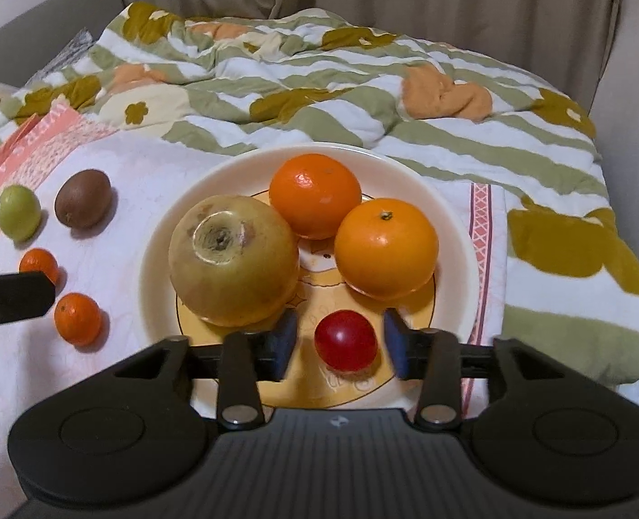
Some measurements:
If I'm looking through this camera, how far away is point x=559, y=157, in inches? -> 20.9
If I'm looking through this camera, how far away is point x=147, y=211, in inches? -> 10.1
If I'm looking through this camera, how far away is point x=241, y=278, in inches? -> 6.1
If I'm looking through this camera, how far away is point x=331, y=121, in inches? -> 21.9
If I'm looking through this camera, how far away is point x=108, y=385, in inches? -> 2.4
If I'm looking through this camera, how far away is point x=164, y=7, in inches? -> 44.5
